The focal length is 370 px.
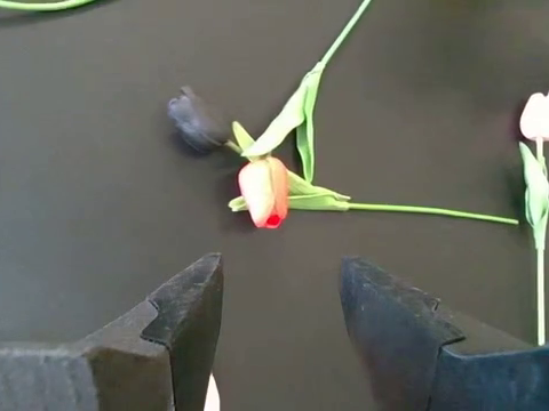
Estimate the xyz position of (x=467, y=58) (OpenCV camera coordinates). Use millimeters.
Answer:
(186, -142, 370)

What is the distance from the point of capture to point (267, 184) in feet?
0.804

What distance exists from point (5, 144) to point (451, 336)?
27.1 centimetres

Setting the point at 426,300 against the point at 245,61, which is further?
the point at 245,61

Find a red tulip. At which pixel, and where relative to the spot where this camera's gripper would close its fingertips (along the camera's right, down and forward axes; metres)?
[264,191], offset (-0.010, -0.029, 0.134)

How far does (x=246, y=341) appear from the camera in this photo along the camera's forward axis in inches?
10.37

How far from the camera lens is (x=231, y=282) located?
265mm

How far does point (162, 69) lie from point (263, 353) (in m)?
0.221

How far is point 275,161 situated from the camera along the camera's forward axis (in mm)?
255

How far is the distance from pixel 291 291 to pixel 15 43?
25.9 centimetres

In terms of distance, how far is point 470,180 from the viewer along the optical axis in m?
0.349

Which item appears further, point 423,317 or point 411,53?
point 411,53

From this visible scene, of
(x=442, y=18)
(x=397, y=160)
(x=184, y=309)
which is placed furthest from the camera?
(x=442, y=18)

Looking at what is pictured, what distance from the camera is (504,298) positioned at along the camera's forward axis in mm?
342

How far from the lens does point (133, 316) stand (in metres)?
0.066

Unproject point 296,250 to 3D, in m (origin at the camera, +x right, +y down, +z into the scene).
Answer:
(0.017, 0.035, 0.285)

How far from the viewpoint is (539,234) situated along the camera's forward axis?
1.156 ft

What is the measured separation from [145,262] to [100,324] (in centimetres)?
4.9
